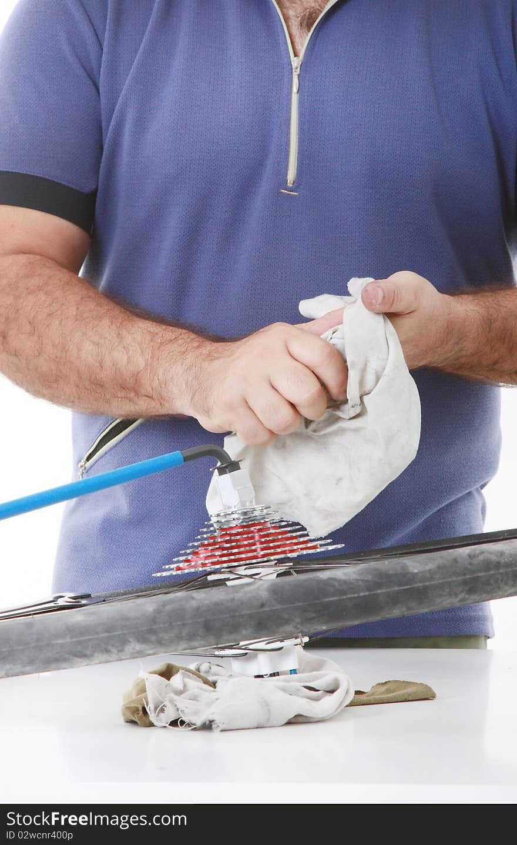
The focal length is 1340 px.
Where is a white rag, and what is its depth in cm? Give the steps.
Location: (343, 433)
Endpoints: (295, 519), (391, 326)
Size in pixels = √((391 − 295)² + (519 − 326)²) = 216 px
Actual size ≈ 15.5 cm
Depth = focal length × actual size / size in pixels = 1340 × 15.5 / 216 = 96.2 cm
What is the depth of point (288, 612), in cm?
78.5
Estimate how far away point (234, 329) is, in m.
1.199
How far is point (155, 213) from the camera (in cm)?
122.2
